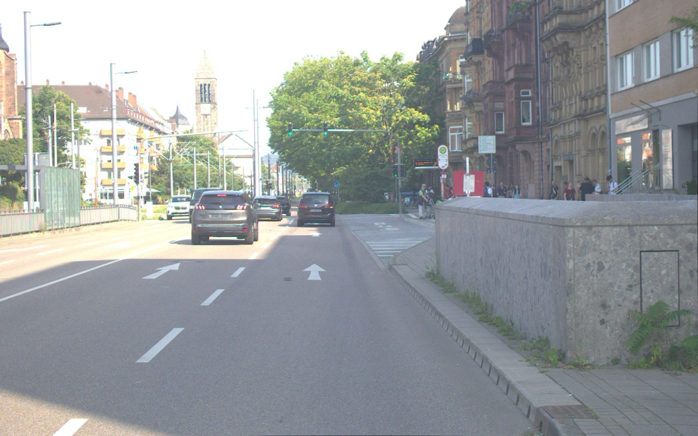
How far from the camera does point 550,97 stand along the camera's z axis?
7244 centimetres

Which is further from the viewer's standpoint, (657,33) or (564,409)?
(657,33)

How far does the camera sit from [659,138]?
4944 cm

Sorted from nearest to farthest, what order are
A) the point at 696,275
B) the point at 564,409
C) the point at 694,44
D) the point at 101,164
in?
1. the point at 564,409
2. the point at 696,275
3. the point at 694,44
4. the point at 101,164

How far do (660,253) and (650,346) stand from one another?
2.49ft

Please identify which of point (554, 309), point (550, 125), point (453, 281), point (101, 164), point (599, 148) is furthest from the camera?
point (550, 125)

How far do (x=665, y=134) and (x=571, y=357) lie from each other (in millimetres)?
40160

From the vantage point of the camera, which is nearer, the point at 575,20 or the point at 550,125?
the point at 575,20

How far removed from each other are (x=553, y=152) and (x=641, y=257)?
6303 cm

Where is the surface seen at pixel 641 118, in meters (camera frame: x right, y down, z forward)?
(12.32, -3.93, 52.10)

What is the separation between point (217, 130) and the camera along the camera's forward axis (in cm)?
7935

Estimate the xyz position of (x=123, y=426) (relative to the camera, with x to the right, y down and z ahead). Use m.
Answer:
(-1.49, 1.41, 8.30)

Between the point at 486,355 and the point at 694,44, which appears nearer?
the point at 486,355

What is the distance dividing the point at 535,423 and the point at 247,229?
92.8 feet

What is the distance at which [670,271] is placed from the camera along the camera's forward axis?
10052 millimetres

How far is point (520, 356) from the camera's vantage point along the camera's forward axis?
10850 millimetres

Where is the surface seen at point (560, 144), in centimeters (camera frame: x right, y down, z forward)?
(1205, -387, 7015)

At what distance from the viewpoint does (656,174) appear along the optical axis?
50.4 metres

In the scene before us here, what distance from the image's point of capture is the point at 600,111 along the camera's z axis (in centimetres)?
5897

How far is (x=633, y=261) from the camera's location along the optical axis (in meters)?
10.1

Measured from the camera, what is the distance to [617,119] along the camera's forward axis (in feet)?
186

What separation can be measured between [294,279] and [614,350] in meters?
12.7

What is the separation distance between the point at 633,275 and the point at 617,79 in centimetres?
4795
